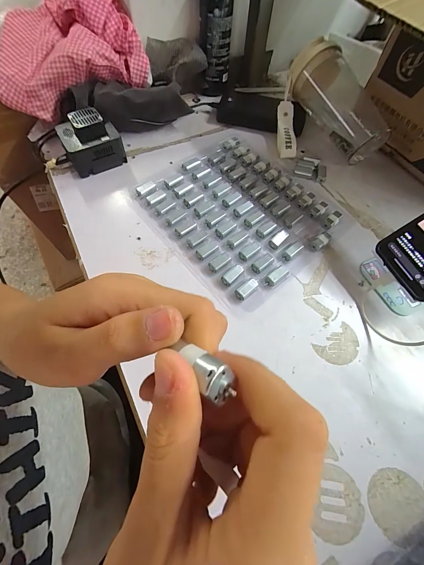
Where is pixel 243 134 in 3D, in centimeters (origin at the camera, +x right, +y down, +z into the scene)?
(5.5, -26.1, 46.2)

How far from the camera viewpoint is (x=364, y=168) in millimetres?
439

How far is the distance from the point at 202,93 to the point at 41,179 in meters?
0.362

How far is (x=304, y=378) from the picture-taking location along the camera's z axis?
28.0 centimetres

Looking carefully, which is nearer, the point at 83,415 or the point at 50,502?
the point at 50,502

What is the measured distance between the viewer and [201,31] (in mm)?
457

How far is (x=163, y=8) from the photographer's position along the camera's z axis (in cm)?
45.3

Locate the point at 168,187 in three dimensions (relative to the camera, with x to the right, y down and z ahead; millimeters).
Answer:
(-65, -141, 389)

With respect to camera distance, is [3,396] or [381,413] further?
[381,413]

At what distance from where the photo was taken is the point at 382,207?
39.9 cm

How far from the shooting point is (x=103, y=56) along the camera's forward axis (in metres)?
0.401

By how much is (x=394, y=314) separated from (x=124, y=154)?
44.2cm

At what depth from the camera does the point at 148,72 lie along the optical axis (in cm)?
45.5

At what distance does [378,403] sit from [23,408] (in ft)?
1.084

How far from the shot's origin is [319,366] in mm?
286

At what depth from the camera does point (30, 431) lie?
0.688ft

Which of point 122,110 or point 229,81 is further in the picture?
point 229,81

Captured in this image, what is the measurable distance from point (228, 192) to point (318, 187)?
0.472ft

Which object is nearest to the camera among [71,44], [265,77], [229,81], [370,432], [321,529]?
[321,529]

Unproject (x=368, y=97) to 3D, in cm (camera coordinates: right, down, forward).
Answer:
(25.4, -30.1, 42.6)

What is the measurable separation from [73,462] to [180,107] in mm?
500

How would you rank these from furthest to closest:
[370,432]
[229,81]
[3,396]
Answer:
[229,81]
[370,432]
[3,396]

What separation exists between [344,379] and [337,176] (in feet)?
1.024
